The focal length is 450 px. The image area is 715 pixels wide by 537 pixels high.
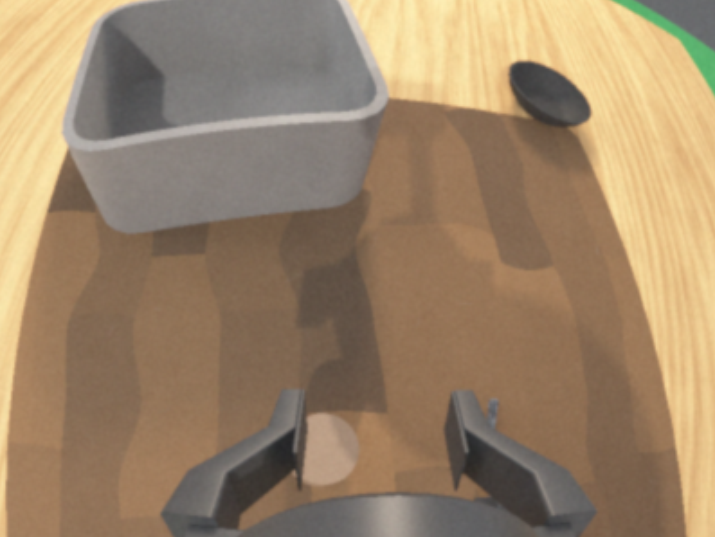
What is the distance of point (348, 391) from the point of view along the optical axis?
230 mm

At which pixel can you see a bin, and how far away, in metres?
(215, 81), 0.326 metres

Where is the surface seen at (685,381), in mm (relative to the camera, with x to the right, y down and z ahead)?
(255, 77, 274)

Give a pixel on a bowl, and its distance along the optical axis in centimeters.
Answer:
[548, 94], 39.4 centimeters

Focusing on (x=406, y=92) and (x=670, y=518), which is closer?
(x=670, y=518)

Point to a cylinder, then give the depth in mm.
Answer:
(328, 451), 181 mm

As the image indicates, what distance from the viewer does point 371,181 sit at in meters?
0.302

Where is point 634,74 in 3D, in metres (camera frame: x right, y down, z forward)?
(0.371, -0.276, 0.491)

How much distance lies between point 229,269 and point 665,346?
31.8 cm

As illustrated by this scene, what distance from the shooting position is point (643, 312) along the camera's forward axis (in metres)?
0.295

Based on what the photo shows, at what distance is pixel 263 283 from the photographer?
0.252 m

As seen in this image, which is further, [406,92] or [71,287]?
[406,92]

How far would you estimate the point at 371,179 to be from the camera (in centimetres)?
30.3

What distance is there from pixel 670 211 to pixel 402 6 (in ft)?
1.144

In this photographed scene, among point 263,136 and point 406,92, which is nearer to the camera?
point 263,136

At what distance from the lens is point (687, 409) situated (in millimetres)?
262

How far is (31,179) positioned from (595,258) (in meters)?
0.422

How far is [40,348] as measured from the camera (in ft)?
0.688

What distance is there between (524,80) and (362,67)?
0.706 ft

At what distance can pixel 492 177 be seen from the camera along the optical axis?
12.82 inches
